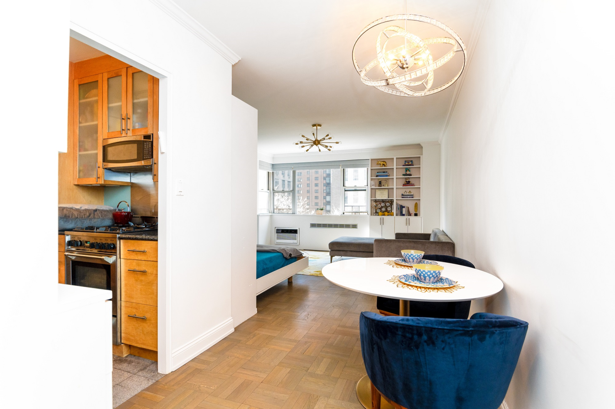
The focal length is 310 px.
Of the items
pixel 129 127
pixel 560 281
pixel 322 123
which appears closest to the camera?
pixel 560 281

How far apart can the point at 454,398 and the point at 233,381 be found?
1451 millimetres

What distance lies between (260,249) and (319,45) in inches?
104

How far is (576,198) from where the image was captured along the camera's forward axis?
97 cm

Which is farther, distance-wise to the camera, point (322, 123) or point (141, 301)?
point (322, 123)

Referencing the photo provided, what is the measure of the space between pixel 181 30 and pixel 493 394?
2.81 m

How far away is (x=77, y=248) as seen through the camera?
254 centimetres

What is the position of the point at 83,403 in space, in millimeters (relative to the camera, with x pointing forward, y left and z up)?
(1070, 771, -684)

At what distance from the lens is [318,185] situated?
8.24m

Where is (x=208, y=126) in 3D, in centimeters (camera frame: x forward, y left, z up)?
(259, 82, 65)

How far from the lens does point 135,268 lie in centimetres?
234

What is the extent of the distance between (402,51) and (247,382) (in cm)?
232

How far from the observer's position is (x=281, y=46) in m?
2.72

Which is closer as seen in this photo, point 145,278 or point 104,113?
point 145,278

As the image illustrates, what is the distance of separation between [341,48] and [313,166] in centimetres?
550

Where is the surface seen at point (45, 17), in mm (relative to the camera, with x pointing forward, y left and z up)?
(983, 829, 592)

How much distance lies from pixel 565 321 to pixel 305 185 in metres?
7.42

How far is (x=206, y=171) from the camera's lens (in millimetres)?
2559

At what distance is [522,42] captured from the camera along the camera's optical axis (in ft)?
4.77

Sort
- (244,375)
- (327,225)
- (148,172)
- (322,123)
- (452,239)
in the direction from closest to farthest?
(244,375) < (148,172) < (452,239) < (322,123) < (327,225)

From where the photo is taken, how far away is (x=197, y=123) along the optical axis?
8.05ft

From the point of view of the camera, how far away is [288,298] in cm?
392

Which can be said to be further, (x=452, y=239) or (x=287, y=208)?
(x=287, y=208)
